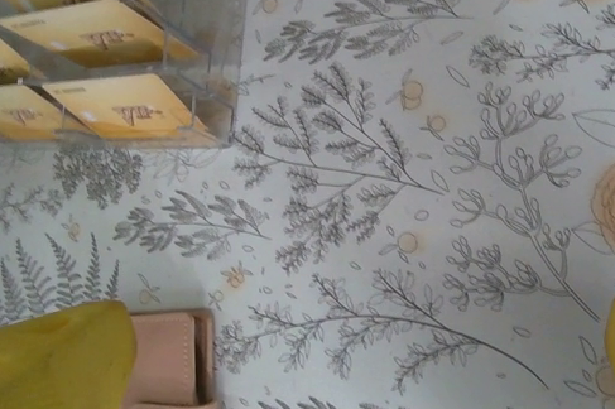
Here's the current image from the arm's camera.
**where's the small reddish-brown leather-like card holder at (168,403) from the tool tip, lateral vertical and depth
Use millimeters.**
Your fingertips get to the small reddish-brown leather-like card holder at (168,403) if you move the hand 97mm left, 149mm down and 93mm forward.

